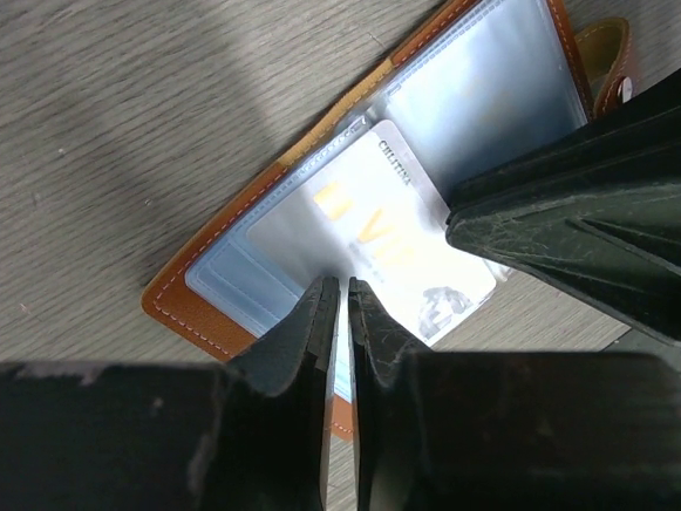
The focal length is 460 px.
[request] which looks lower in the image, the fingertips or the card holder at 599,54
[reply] The fingertips are lower in the image.
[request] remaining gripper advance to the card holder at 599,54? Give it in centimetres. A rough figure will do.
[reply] 7cm along the approach axis.
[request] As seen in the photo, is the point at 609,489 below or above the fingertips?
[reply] The point at 609,489 appears below the fingertips in the photo.
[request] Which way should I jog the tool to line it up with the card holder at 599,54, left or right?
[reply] Right.
